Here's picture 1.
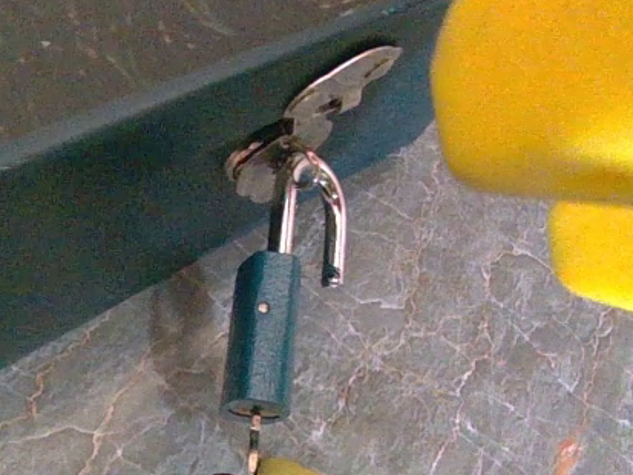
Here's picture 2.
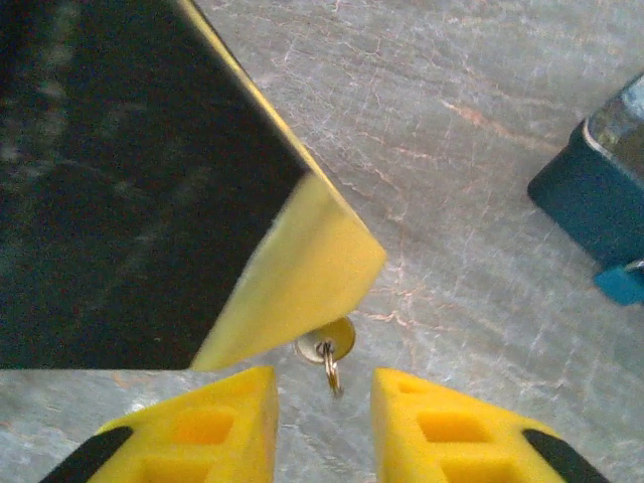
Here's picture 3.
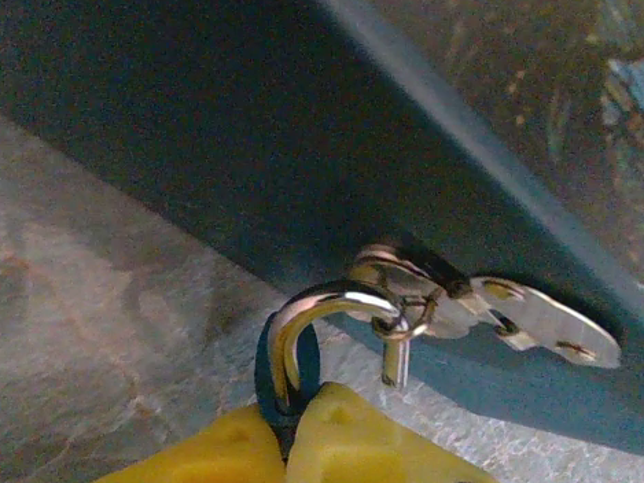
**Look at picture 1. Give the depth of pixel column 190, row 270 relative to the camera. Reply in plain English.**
Approximately 138 millimeters.

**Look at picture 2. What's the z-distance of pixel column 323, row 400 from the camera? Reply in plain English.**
237 millimeters.

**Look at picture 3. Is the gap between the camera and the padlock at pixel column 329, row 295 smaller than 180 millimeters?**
yes

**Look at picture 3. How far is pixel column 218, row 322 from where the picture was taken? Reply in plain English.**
It's about 109 millimeters away.

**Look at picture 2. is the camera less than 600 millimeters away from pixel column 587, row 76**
yes

